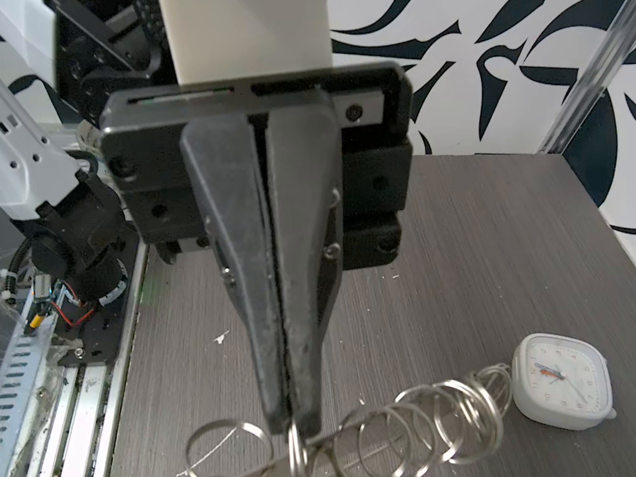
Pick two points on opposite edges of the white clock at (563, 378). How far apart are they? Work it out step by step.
Physical span ≈ 9.6 cm
Opposite edges: (563, 337), (563, 427)
Apparent span = 427 − 337 = 90 px
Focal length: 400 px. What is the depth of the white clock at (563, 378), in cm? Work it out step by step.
Depth = focal length × physical span / apparent span = 400 × 9.6 / 90 = 42.7 cm
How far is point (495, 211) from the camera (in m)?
0.642
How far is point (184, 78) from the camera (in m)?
0.135
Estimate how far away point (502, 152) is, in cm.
80.7
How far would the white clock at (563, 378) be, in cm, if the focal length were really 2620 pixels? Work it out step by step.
Depth = focal length × physical span / apparent span = 2620 × 9.6 / 90 = 279.5 cm
